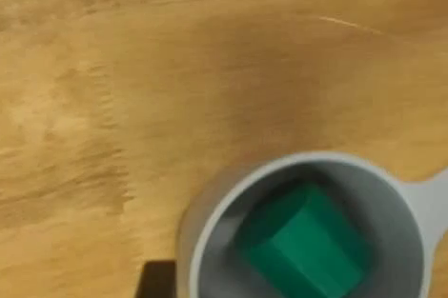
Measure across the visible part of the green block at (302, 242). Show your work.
Real size: about 4.7 cm
Opposite edges: (262, 202), (351, 291)
Apparent size = sqrt((351 - 262)^2 + (291 - 202)^2) = 126 px
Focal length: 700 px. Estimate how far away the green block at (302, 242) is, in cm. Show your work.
Distance from the camera = focal length * real size / apparent size = 700 * 4.7 / 126 = 26.1 cm
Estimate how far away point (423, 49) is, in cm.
30.4
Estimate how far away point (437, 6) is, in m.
0.304
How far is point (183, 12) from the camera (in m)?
0.272
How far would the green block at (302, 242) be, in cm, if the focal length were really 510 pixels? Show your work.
Distance from the camera = focal length * real size / apparent size = 510 * 4.7 / 126 = 19.0 cm
